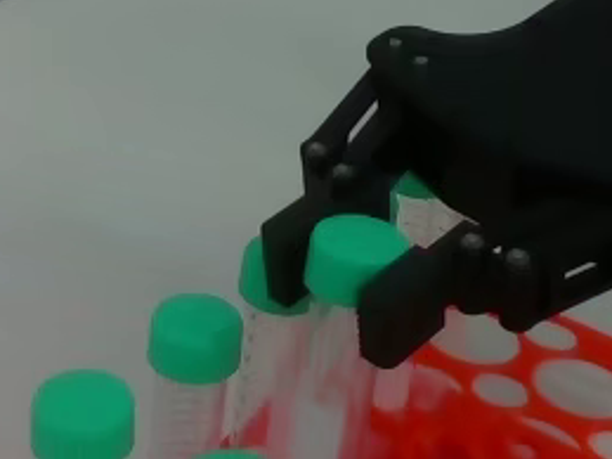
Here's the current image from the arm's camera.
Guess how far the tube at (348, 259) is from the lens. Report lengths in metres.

0.307 metres.

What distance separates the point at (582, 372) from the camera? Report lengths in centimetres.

51.4 centimetres.

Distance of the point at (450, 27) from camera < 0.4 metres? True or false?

False.

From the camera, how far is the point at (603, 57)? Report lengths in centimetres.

33.9 centimetres.

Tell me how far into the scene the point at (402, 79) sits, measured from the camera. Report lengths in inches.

13.3 inches.

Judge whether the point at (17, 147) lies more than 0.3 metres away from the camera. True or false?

True.

